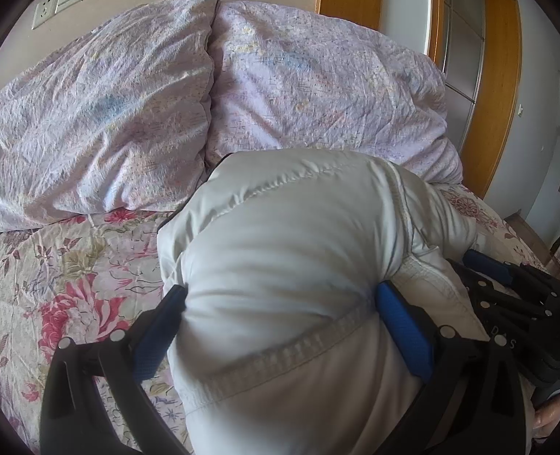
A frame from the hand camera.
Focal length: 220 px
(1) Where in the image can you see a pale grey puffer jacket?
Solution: (284,264)
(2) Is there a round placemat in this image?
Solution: no
